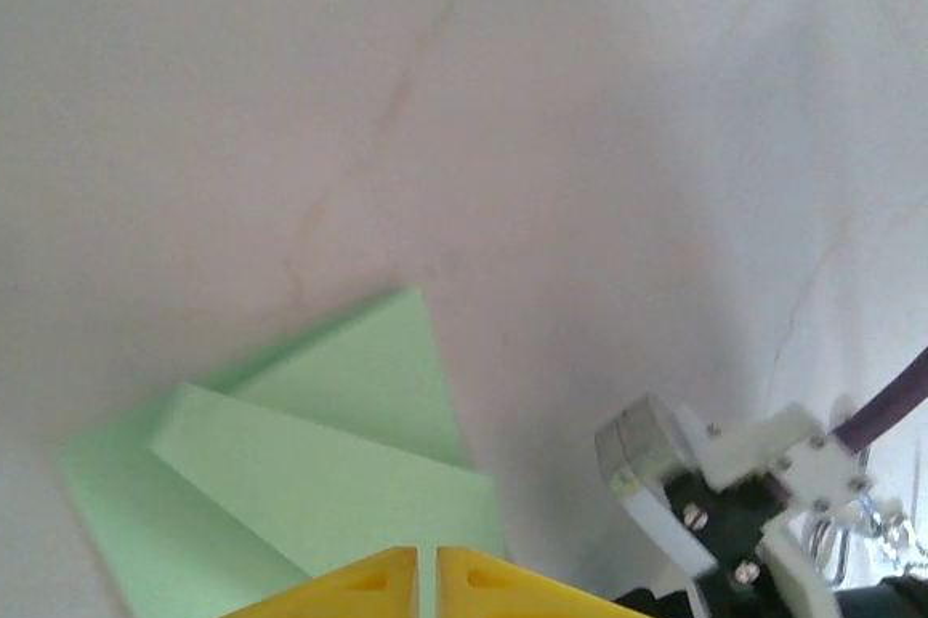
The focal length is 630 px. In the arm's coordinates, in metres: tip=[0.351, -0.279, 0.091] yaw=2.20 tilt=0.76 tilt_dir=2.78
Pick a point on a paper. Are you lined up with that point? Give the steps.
Paper: pixel (319, 474)
Where the gripper would land if lowered vertically: (230, 476)
Gap right in the picture: about 0.024 m
Gap up in the picture: about -0.004 m
Picture right, in the arm's axes = (cos(yaw), sin(yaw)) = (cos(2.20), sin(2.20)) = (-0.589, 0.808)
Picture up, in the arm's axes = (-sin(yaw), cos(yaw)) = (-0.808, -0.589)
Move = gap right * picture right + gap up * picture up = 0.024 * (-0.589, 0.808) + (-0.004) * (-0.808, -0.589) = (-0.011, 0.022) m
New position = tip + move = (0.351, -0.279) + (-0.011, 0.022) = (0.340, -0.257) m
Distance to move = sqrt((-0.011)^2 + 0.022^2) = 0.025 m
Lined up (within 0.02 m)? 0.025 >= 0.02, so no
